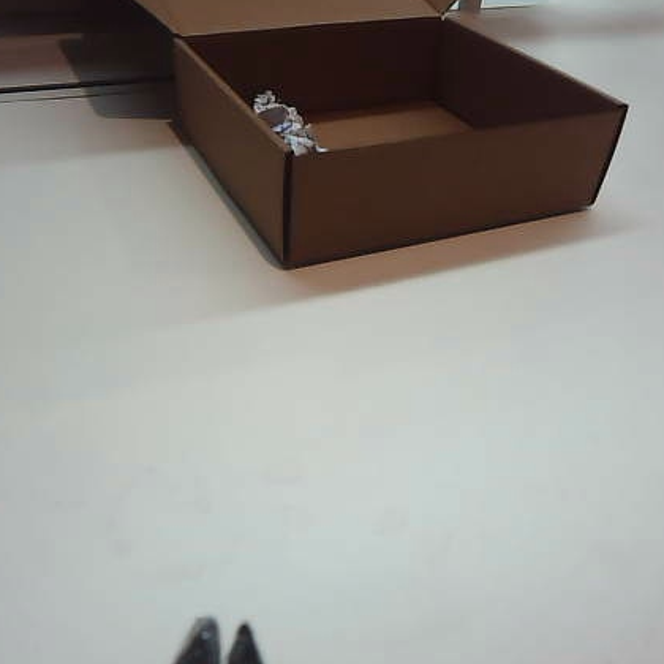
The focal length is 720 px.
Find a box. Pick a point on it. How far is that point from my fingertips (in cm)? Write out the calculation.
Where the fingertips would meet: pixel (226, 651), depth ~ 9.5 cm
Box: pixel (452, 136), depth ~ 36.0 cm
Ahead = object depth - fingertip depth = 36.0 - 9.5 = 26.5 cm
Right of the fingertips ~ 8.8 cm
Down from the fingertips ~ -15.2 cm
Straight-line distance = sqrt(ahead**2 + right**2 + down**2) = sqrt(26.5**2 + 8.8**2 + (-15.2)**2) = 31.8 cm
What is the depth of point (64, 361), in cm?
31.1
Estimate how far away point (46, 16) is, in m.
0.643
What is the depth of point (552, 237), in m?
0.407
